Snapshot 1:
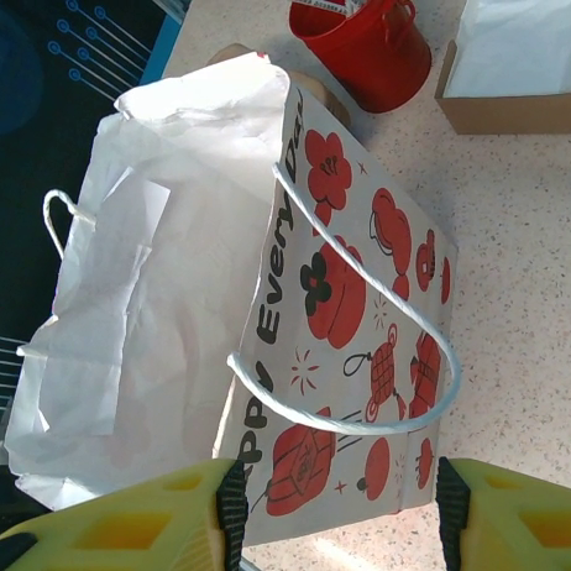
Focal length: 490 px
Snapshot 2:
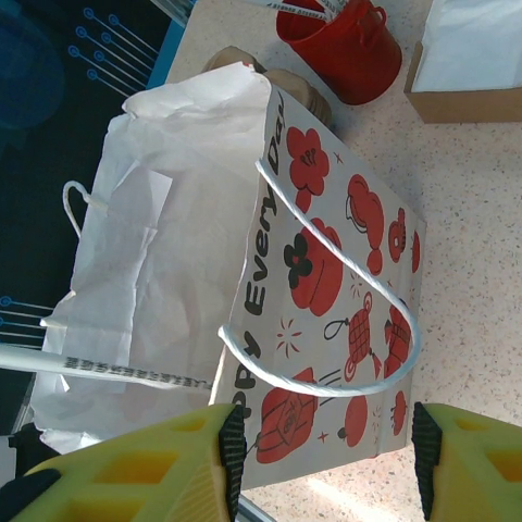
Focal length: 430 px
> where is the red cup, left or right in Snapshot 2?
right
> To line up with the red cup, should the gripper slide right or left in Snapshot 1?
right
